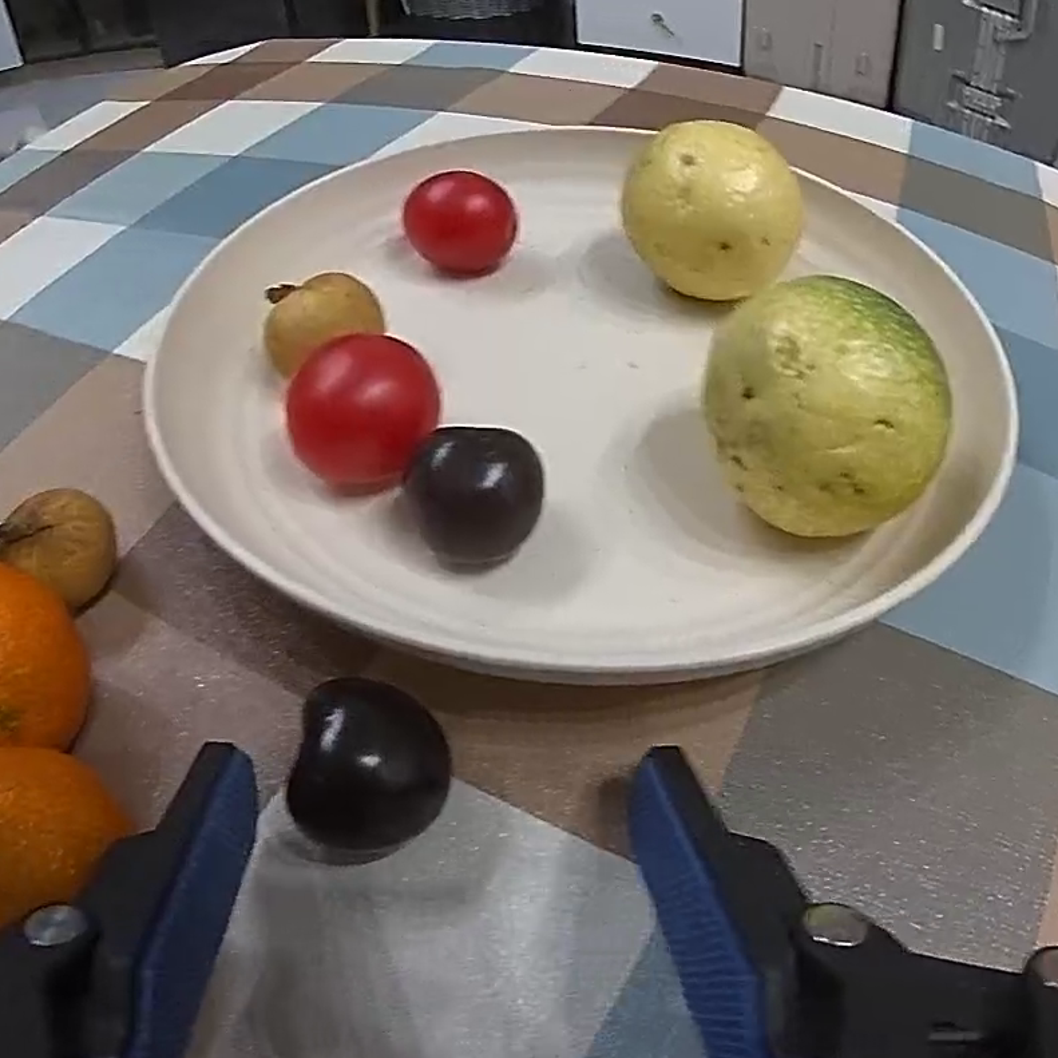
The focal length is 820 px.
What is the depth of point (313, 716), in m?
0.126
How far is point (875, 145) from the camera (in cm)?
30.5
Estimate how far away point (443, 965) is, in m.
0.121
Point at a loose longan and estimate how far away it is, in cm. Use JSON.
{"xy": [58, 545], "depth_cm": 16.0}
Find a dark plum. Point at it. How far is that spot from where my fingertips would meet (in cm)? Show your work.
Where the fingertips would meet: pixel (446, 791), depth ≈ 12.9 cm
Dark plum: pixel (368, 771), depth ≈ 12.1 cm
Forward = object depth - fingertip depth = 12.1 - 12.9 = -0.8 cm
Right of the fingertips ≈ -1.2 cm
Down from the fingertips ≈ -0.6 cm
Distance = √(forward² + right² + down²) = √((-0.8)² + (-1.2)² + (-0.6)²) = 1.6 cm
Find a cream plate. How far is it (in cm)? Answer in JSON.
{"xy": [908, 579], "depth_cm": 12.2}
